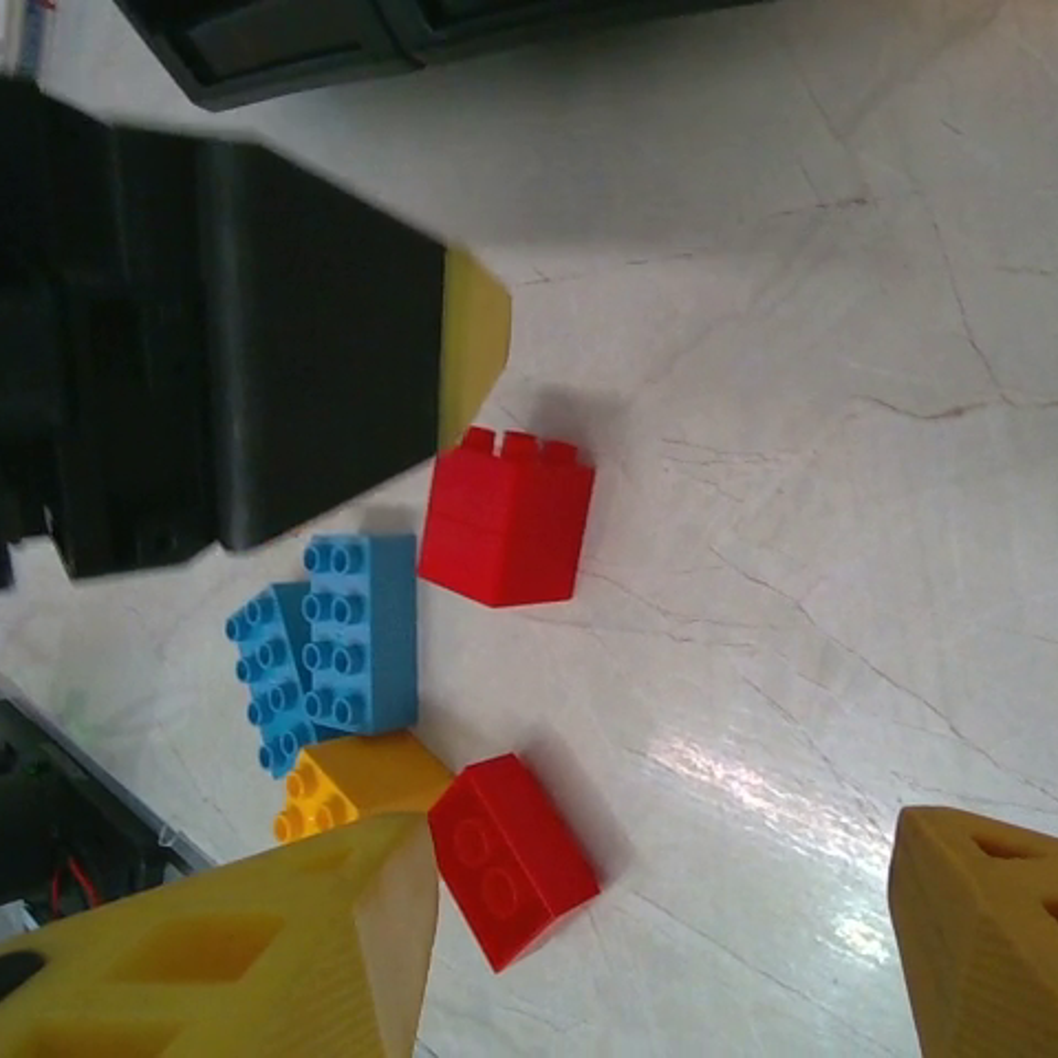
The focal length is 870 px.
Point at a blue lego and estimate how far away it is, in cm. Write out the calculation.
Position in the image: (360, 605)
Opposite edges: (359, 536), (359, 732)
Apparent size = 732 − 536 = 196 px
Physical size ≈ 6.3 cm
Distance from the camera = focal length × physical size ÷ apparent size = 870 × 6.3 ÷ 196 = 28.0 cm
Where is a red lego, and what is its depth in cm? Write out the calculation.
Position in the image: (516, 871)
Opposite edges: (463, 774), (548, 929)
Apparent size = √((548 − 463)² + (929 − 774)²) = 177 px
Physical size ≈ 4.7 cm
Distance from the camera = focal length × physical size ÷ apparent size = 870 × 4.7 ÷ 177 = 23.1 cm
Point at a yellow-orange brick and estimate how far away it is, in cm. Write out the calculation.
Position in the image: (344, 781)
Opposite edges: (286, 796), (439, 762)
Apparent size = √((439 − 286)² + (796 − 762)²) = 157 px
Physical size ≈ 4.6 cm
Distance from the camera = focal length × physical size ÷ apparent size = 870 × 4.6 ÷ 157 = 25.5 cm
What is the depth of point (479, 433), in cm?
23.4
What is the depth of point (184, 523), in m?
0.129
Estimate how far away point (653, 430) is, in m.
0.231
